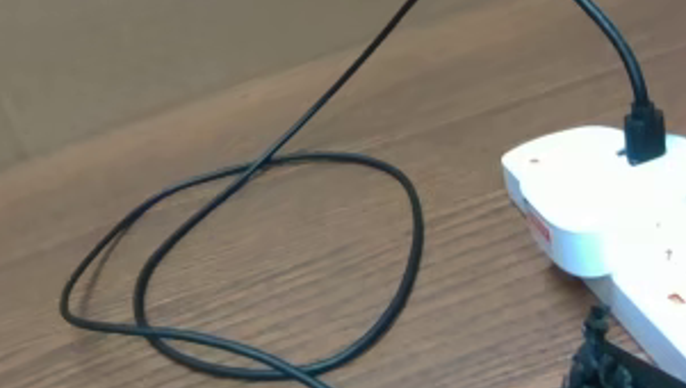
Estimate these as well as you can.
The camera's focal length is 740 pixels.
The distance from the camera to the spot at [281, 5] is 60.3 centimetres.
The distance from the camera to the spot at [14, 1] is 55.2 centimetres.
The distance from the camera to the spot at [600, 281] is 33.5 centimetres.
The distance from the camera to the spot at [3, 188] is 58.1 centimetres.
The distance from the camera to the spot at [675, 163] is 31.6 centimetres.
